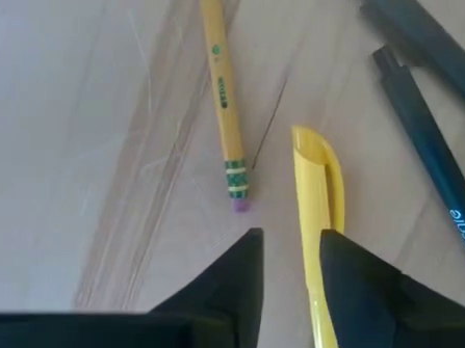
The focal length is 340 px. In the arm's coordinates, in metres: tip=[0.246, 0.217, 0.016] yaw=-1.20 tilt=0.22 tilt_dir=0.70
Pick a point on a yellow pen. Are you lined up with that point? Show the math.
Yellow pen: at (315, 197)
Spot straight below the gripper: (292, 227)
Gap right in the picture ≈ 0.007 m
Gap up in the picture ≈ 0.013 m
Picture right, in the arm's axes = (cos(yaw), sin(yaw)) = (cos(-1.20), sin(-1.20)) = (0.362, -0.932)
Picture up, in the arm's axes = (-sin(yaw), cos(yaw)) = (0.932, 0.362)
Move = gap right × picture right + gap up × picture up = 0.007 × (0.362, -0.932) + 0.013 × (0.932, 0.362) = (0.015, -0.002) m
Target = tip + move = (0.246, 0.217) + (0.015, -0.002) = (0.261, 0.215) m
Distance to move = √(0.015² + (-0.002)²) = 0.015 m
Lined up (within 0.02 m)? 0.015 < 0.02, so yes
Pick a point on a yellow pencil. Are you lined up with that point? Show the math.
Yellow pencil: at (222, 95)
Spot straight below the gripper: (292, 227)
Gap right in the picture ≈ -0.025 m
Gap up in the picture ≈ 0.048 m
Picture right, in the arm's axes = (cos(yaw), sin(yaw)) = (cos(-1.20), sin(-1.20)) = (0.362, -0.932)
Picture up, in the arm's axes = (-sin(yaw), cos(yaw)) = (0.932, 0.362)
Move = gap right × picture right + gap up × picture up = -0.025 × (0.362, -0.932) + 0.048 × (0.932, 0.362) = (0.036, 0.041) m
Target = tip + move = (0.246, 0.217) + (0.036, 0.041) = (0.282, 0.258) m
Distance to move = √(0.036² + 0.041²) = 0.055 m
Lined up (within 0.02 m)? 0.055 ≥ 0.02, so no
